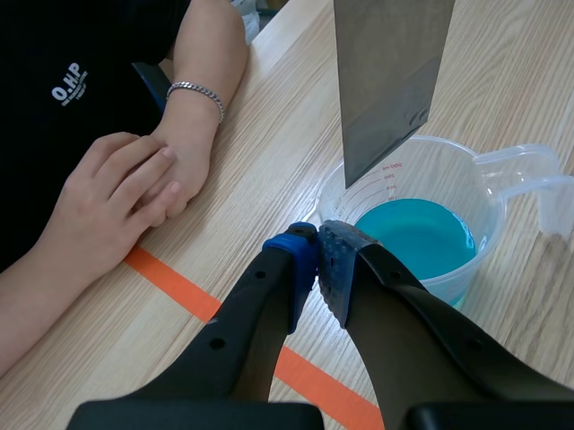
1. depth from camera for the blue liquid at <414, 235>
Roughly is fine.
Approx. 24 centimeters.
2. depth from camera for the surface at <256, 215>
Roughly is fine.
Approx. 32 centimeters.
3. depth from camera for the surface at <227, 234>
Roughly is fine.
Approx. 32 centimeters.
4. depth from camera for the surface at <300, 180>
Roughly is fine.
Approx. 32 centimeters.
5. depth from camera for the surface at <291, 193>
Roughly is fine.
Approx. 32 centimeters.
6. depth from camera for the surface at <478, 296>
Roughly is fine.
Approx. 22 centimeters.
